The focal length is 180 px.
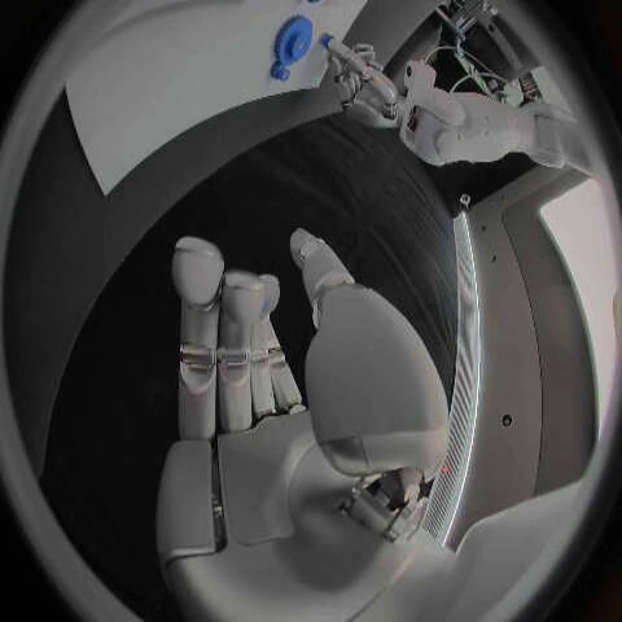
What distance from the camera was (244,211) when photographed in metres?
0.582

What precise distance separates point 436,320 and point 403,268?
0.393 m

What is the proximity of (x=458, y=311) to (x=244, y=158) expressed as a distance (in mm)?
1822

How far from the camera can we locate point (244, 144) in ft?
0.775

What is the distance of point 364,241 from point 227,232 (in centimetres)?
63.1

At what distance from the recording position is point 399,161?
134.4cm

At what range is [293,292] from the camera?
23.74 inches

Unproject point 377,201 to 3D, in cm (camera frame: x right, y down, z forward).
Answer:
(44.8, -54.7, 96.1)

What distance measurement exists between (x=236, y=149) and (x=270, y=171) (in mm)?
518

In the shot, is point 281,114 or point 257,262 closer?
point 281,114

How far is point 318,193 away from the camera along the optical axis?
75.6 centimetres

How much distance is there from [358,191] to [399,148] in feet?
4.248

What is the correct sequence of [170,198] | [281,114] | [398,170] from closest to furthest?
1. [170,198]
2. [281,114]
3. [398,170]

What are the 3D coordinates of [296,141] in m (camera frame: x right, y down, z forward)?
(-0.054, -0.733, 0.779)

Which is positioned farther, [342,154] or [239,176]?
[342,154]

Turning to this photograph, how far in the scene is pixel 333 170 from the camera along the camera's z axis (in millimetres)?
850

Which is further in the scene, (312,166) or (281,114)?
(312,166)

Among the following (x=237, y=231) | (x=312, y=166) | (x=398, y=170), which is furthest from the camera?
(x=398, y=170)

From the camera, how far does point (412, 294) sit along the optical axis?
903 mm

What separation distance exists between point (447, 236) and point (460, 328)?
0.892 meters

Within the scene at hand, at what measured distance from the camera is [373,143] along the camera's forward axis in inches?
46.75

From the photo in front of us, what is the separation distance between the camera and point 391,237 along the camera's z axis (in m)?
0.934

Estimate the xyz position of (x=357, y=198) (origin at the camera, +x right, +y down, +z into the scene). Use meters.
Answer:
(0.283, -0.498, 0.875)
